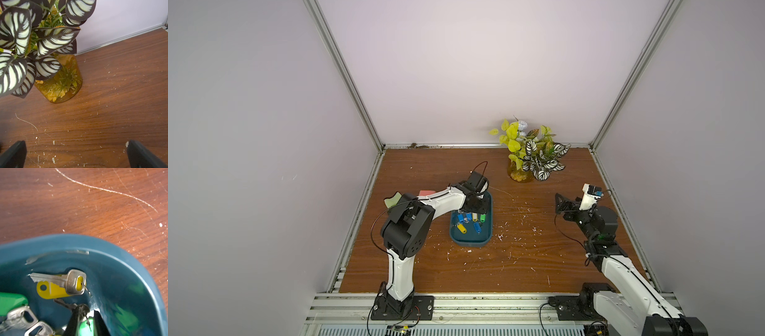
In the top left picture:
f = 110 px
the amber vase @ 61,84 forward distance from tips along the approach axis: 0.223 m.
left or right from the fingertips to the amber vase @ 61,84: Left.
